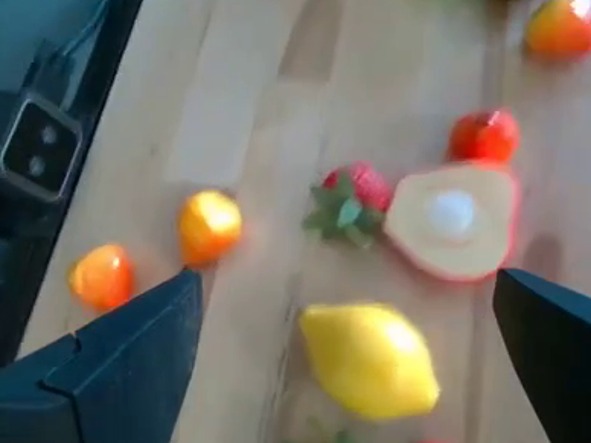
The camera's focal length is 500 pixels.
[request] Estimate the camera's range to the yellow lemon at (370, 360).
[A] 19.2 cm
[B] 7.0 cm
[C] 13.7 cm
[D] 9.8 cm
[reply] A
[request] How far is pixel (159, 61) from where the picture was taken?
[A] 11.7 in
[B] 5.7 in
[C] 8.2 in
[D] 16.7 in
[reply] A
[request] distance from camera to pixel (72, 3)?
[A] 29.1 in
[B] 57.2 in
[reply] B
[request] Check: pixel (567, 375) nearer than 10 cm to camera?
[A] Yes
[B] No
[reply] A
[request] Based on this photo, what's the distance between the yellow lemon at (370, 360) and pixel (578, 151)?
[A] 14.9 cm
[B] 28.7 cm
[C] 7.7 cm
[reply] A
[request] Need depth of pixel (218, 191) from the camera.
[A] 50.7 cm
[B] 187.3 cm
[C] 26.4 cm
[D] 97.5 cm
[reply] C
